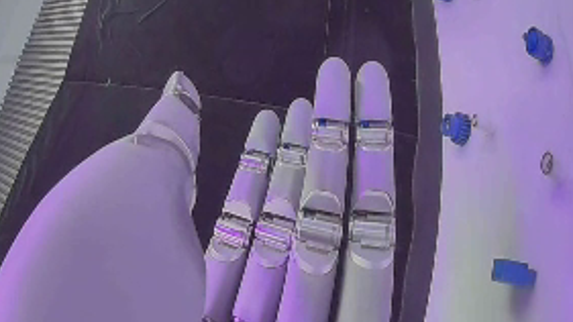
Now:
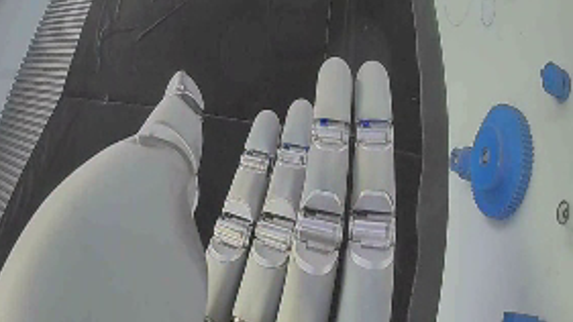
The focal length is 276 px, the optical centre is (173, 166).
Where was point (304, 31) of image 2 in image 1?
[305, 14]
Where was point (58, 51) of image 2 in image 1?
[59, 36]
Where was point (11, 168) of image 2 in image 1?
[14, 152]
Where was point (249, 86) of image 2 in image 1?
[250, 68]
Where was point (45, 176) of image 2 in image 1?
[49, 159]
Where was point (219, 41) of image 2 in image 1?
[220, 24]
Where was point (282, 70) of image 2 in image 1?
[283, 52]
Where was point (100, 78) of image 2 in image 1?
[103, 61]
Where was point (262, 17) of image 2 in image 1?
out of view
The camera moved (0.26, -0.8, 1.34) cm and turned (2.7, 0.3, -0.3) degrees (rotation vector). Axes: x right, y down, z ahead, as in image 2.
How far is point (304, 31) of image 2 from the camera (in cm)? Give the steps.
Match in image 1: (305, 14)
Lens distortion: too large to triangulate
Depth ≈ 74.2 cm
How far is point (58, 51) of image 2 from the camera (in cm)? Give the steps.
Match in image 1: (59, 36)
Lens distortion: too large to triangulate
Depth ≈ 131.0 cm
